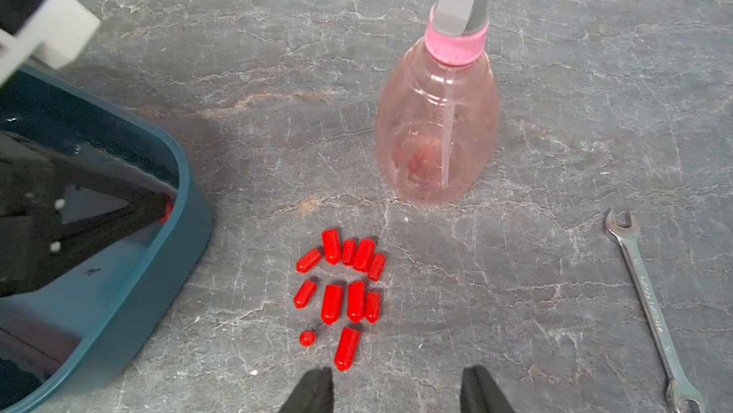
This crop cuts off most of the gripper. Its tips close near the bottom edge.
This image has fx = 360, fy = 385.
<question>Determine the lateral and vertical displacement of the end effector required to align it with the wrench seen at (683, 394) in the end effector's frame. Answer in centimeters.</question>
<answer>right: 18.7 centimeters and down: 12.8 centimeters</answer>
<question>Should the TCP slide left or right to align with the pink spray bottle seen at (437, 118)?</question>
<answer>right</answer>
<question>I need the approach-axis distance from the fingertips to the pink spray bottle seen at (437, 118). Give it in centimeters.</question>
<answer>14.3 centimeters</answer>
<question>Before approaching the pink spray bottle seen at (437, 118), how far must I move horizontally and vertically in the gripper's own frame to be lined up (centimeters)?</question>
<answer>right: 2.2 centimeters and up: 3.0 centimeters</answer>
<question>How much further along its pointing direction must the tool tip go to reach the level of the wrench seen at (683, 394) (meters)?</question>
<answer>0.094 meters</answer>
